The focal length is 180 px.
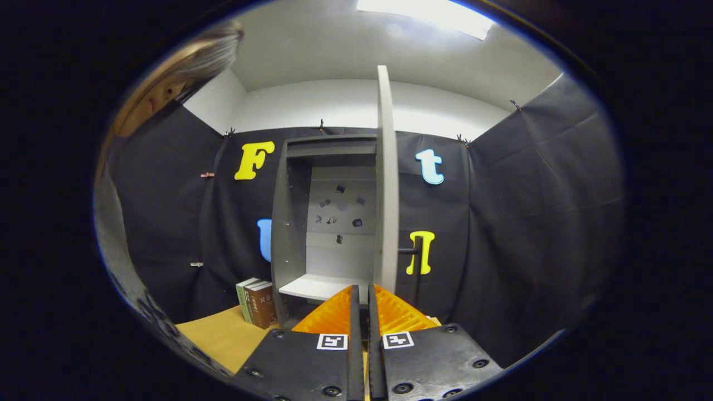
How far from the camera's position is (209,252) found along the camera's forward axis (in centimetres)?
71.7

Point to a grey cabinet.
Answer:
(295, 223)

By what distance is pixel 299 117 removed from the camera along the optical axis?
1.027 m

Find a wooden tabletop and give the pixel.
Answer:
(223, 334)

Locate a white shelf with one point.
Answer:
[317,287]

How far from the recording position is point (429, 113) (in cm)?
106.5

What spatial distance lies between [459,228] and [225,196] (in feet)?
4.081

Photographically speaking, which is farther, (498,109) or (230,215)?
(498,109)

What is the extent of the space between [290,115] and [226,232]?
3.094 ft

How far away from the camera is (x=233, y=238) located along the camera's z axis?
0.769 metres

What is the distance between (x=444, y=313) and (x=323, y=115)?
1.530 m

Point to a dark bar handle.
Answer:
[419,262]

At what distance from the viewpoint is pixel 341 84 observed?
1106 mm

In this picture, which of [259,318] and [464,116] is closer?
[259,318]

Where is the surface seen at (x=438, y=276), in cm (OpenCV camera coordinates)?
(37.9, 38.8, 78.4)

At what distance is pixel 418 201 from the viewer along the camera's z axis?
2.730 ft

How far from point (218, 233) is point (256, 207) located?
0.339 meters

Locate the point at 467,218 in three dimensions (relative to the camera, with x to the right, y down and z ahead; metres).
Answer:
(0.546, 0.063, 0.822)

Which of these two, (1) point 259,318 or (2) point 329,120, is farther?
(2) point 329,120

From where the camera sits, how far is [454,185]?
0.846 m

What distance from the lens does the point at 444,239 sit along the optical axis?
809mm
